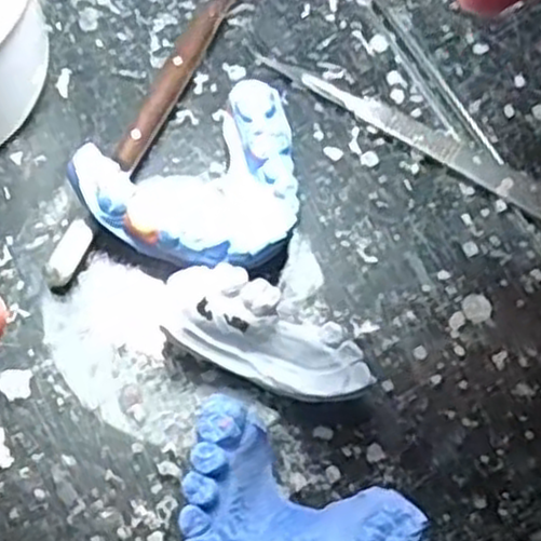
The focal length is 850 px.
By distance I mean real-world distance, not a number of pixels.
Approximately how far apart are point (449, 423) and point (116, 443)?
10.0 cm

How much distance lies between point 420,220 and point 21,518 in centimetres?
15.5

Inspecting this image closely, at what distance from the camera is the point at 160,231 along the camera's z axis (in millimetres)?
248

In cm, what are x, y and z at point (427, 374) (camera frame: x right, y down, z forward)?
(4.7, 3.2, 26.0)

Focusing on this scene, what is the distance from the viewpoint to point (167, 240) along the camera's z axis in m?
0.247

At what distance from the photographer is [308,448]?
0.816 ft

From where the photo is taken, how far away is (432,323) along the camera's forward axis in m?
0.267

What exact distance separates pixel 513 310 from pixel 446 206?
40mm

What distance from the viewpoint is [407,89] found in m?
0.297

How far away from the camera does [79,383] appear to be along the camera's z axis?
250 millimetres

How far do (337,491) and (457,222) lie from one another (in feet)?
0.317

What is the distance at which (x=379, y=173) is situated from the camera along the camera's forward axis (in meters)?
0.285

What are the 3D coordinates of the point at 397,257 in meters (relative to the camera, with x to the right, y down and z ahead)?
(0.040, -0.004, 0.275)

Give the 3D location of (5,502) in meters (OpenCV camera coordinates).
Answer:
(-0.076, 0.067, 0.234)

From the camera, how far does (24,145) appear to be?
27.7cm

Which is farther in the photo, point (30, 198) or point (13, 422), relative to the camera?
point (30, 198)

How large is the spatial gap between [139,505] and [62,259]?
79 millimetres

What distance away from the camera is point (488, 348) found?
266mm

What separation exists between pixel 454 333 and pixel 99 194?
0.382 ft

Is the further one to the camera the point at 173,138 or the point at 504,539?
the point at 173,138

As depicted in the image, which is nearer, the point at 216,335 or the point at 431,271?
the point at 216,335
